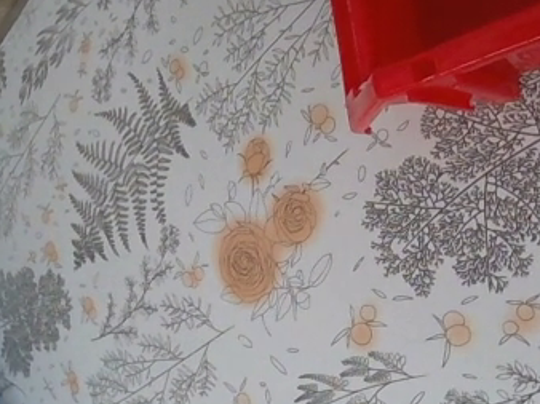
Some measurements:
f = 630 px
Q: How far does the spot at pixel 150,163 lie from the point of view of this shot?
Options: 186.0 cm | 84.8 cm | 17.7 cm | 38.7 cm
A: 38.7 cm
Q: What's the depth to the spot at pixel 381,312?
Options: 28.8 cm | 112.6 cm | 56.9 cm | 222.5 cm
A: 28.8 cm
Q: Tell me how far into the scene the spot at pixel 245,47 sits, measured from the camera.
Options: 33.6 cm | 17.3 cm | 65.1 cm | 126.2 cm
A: 33.6 cm
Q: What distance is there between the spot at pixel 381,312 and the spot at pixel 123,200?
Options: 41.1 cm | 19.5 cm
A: 19.5 cm
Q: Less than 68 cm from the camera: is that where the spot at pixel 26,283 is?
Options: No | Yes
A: Yes
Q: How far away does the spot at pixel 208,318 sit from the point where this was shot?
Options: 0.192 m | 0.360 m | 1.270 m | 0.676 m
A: 0.360 m
